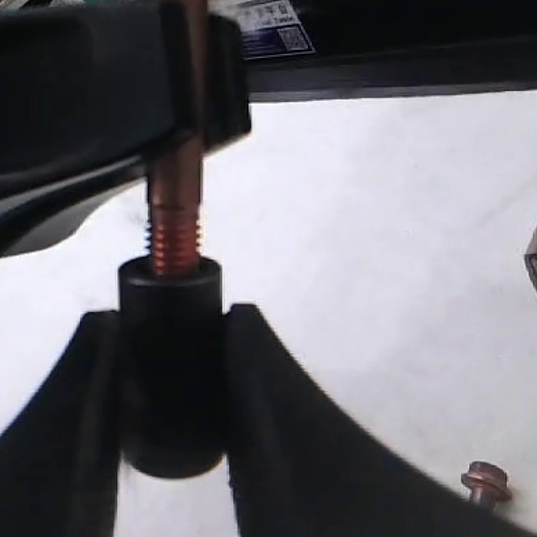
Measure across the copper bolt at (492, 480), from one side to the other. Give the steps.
Physical span ≈ 1.6 cm
Edge pixels: (471, 490), (506, 475)
Span in the image = √((506 - 471)² + (490 - 475)²) = 38 px
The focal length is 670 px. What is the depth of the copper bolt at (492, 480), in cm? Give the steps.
Depth = focal length · physical span / span in the image = 670 · 1.6 / 38 = 28.2 cm
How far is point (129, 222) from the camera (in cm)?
61.4
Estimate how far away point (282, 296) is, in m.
0.440
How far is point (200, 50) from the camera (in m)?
0.102
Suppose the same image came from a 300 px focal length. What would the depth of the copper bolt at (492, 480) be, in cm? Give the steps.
Depth = focal length · physical span / span in the image = 300 · 1.6 / 38 = 12.6 cm
